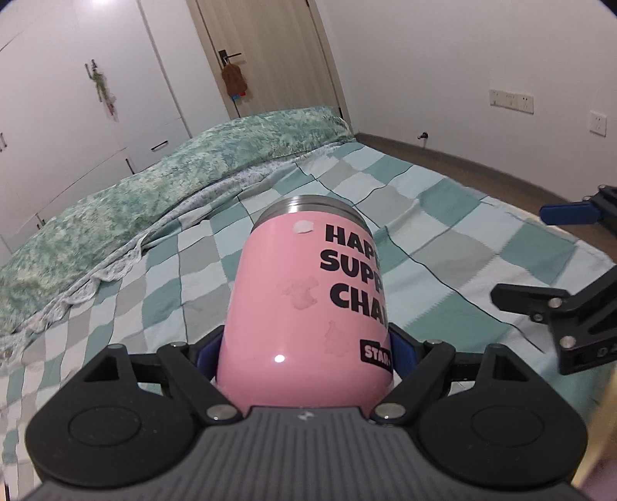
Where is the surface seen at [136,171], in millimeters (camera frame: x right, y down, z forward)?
(-1162, -570, 1632)

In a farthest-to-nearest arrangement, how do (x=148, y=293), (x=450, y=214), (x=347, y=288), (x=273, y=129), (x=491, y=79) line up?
(x=491, y=79) → (x=273, y=129) → (x=148, y=293) → (x=450, y=214) → (x=347, y=288)

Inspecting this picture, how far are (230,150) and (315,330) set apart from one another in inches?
32.80

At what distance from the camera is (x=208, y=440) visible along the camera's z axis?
0.048m

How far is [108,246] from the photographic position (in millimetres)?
724

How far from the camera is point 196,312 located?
1.556 ft

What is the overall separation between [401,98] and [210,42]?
4.365 feet

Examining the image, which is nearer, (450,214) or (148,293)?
(450,214)

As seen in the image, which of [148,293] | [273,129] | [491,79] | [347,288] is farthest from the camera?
[491,79]

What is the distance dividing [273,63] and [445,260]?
1.958 meters

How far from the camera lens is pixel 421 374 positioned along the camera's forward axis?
0.251ft

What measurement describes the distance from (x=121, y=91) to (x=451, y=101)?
6.597 ft

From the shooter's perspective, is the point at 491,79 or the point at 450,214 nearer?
the point at 450,214

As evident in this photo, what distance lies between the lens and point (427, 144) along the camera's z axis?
1699 millimetres

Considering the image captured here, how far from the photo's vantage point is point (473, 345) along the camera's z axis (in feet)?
0.956

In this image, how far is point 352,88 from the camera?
6.463ft

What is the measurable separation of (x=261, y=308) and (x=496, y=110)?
1579mm

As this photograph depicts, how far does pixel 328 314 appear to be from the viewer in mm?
105

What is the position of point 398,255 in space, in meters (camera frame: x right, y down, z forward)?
(0.142, -0.002, 0.446)

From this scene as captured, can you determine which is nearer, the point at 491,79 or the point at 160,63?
the point at 491,79

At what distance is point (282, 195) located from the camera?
730mm

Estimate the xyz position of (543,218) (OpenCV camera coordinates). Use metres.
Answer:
(0.200, -0.033, 0.186)

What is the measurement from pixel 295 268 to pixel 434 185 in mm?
525
